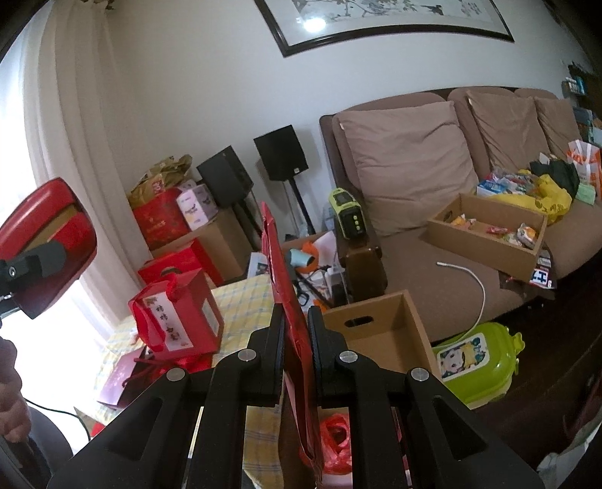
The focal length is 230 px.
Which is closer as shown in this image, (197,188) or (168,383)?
(168,383)

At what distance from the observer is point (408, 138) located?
0.766 m

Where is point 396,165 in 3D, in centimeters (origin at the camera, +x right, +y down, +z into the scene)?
(35.4, -29.4, 78.1)

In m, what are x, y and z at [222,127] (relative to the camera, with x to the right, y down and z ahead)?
(-0.403, -0.615, 1.060)

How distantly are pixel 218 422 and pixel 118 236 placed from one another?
1.030 metres

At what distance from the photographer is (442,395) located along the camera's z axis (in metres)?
0.053

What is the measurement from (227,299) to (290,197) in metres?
0.818

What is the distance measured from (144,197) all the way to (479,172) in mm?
1485

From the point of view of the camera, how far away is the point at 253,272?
2.778ft

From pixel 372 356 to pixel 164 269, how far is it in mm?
829

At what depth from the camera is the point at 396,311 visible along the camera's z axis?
0.469 meters

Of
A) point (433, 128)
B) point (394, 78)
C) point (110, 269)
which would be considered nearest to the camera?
point (110, 269)

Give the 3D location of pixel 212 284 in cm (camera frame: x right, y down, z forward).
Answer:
(-35.5, 16.1, 88.3)

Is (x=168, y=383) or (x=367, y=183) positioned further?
(x=367, y=183)

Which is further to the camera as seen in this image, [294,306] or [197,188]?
[197,188]

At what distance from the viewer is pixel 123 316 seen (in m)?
0.646

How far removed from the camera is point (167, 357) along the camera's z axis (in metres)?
0.317

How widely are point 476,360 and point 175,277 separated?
652mm

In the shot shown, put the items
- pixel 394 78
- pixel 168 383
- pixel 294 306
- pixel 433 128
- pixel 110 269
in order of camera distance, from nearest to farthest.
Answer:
pixel 168 383, pixel 294 306, pixel 110 269, pixel 433 128, pixel 394 78

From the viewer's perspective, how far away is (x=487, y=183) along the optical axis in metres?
0.652

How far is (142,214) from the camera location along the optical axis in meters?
0.851

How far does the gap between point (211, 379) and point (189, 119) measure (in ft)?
4.340

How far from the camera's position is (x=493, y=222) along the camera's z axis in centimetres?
59.3
